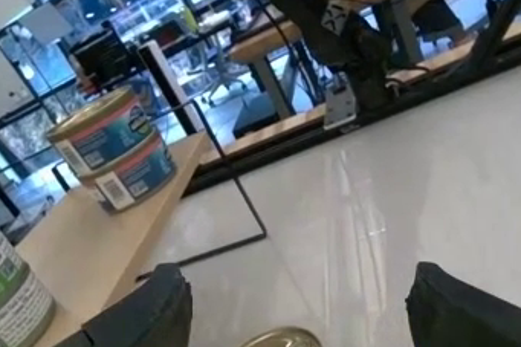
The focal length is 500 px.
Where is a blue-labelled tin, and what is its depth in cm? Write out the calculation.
Pixel: (110, 126)
Edges: (65, 158), (140, 107)
Size in the image = √((140 − 65)² + (158 − 107)²) = 91 px
Real size ≈ 7.6 cm
Distance from the camera = focal length × real size / size in the image = 500 × 7.6 / 91 = 41.8 cm
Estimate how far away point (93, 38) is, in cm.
386.3
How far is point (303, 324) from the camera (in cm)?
43.2
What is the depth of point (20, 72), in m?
4.106
